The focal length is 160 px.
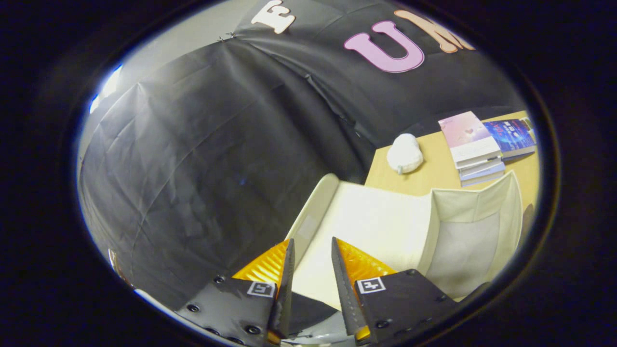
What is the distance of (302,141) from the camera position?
652 millimetres

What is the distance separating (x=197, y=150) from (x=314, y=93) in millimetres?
631

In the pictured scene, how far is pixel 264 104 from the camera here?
1.905ft

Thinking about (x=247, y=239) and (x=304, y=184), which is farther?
(x=304, y=184)

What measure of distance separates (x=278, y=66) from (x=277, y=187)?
0.729m

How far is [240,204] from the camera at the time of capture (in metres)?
0.520

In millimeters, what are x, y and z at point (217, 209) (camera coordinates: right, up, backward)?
(-337, -119, -478)

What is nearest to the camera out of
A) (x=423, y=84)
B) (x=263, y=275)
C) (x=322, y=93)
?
(x=263, y=275)

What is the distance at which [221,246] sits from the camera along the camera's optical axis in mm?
463

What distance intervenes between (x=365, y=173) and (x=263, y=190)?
56.2 centimetres

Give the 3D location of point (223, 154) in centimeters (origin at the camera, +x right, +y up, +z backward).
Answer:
(-32.2, 10.4, -50.1)

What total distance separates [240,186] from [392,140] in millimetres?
802

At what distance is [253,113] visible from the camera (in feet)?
1.828

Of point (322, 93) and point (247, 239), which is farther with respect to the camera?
point (322, 93)

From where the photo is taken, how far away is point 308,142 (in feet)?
2.213

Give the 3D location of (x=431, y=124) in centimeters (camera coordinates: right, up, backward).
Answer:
(57.8, 31.3, -56.4)

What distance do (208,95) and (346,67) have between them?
24.79 inches

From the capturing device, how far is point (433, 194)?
220 millimetres

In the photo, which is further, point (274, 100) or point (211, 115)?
point (274, 100)

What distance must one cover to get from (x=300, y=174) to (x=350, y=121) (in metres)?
0.461

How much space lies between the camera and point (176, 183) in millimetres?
407

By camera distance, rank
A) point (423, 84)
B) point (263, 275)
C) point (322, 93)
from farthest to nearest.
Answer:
point (322, 93) > point (423, 84) > point (263, 275)

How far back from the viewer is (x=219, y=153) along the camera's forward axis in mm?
495
